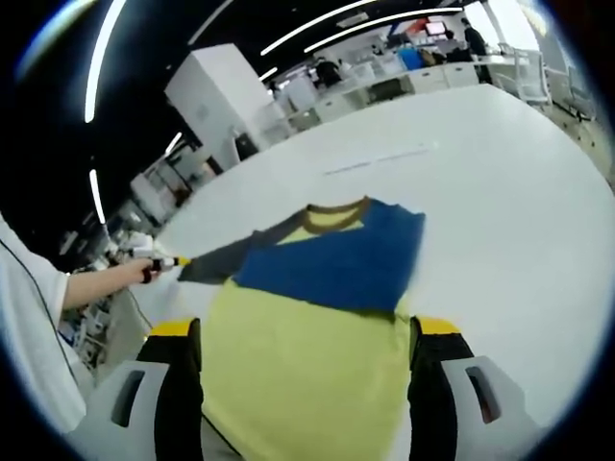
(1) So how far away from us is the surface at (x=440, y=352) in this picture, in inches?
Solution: 2.4 inches
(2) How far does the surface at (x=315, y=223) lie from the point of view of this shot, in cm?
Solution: 37.3 centimeters
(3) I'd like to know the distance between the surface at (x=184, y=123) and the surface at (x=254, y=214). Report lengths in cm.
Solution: 354.9 centimeters
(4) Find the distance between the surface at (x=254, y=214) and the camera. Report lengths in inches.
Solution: 22.4 inches
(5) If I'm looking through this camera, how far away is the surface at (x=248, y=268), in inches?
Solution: 14.8 inches
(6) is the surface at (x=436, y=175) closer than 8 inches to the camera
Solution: no
